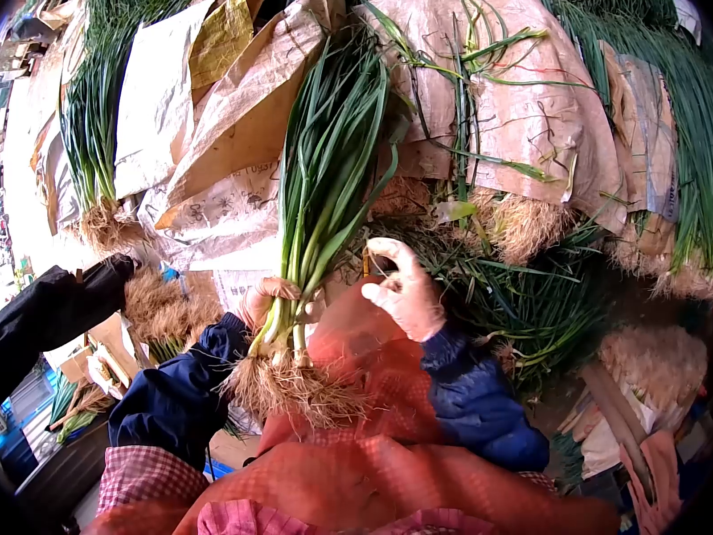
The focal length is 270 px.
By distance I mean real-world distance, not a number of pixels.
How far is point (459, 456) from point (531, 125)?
50.2 centimetres

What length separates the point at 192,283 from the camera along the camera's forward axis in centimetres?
132.5

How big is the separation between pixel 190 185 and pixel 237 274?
3.325ft

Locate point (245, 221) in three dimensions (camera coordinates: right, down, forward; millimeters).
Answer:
(-231, -94, 533)

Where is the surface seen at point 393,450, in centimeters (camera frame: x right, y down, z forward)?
(3.7, 18.2, 22.6)

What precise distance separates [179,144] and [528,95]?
2.185 ft

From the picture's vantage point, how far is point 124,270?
118.6 cm

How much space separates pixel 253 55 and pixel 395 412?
25.20 inches

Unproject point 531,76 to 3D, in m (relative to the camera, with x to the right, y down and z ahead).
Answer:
(0.316, -0.335, 0.322)

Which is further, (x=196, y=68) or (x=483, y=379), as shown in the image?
(x=196, y=68)

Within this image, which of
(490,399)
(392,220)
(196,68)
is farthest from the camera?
(392,220)

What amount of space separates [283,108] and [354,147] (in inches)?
5.91

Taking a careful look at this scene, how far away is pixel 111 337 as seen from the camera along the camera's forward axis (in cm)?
193.5

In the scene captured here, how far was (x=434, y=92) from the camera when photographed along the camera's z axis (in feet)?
1.51

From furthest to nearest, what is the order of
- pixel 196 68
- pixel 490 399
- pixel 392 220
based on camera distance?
pixel 392 220
pixel 196 68
pixel 490 399

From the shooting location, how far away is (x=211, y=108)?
1.081 feet

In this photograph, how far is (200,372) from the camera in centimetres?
27.2

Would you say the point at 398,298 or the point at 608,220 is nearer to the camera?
the point at 398,298

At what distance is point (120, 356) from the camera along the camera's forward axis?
6.647 feet

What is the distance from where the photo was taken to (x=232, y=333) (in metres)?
0.30

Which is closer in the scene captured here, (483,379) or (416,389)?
(483,379)

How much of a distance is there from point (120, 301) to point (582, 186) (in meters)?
1.98

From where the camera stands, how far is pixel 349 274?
1121mm
